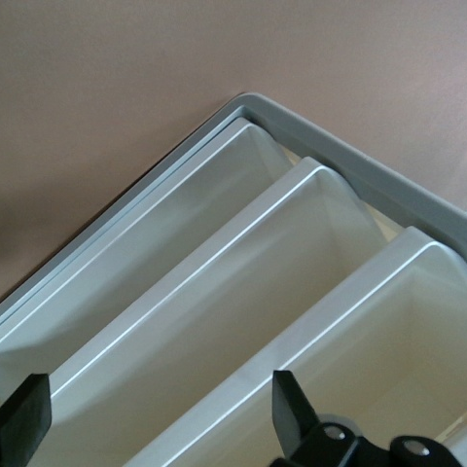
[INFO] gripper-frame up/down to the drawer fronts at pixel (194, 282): up 3.4 cm
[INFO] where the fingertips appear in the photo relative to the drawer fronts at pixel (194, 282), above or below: below
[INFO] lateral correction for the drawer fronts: right
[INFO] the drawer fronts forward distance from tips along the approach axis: 4.6 cm
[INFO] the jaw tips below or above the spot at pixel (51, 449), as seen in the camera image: above
